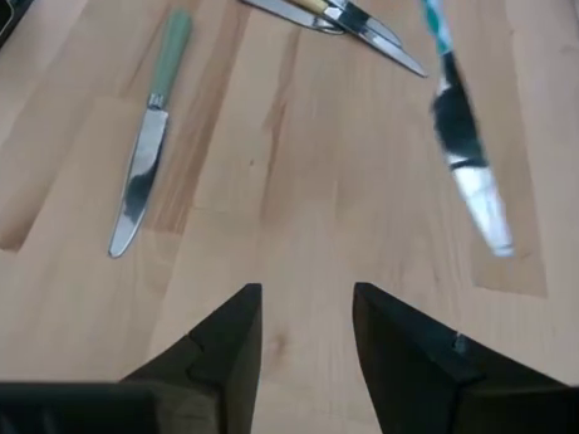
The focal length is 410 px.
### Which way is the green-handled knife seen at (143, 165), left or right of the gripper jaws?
left

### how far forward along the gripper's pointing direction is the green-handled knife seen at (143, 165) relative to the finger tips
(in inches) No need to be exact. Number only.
7

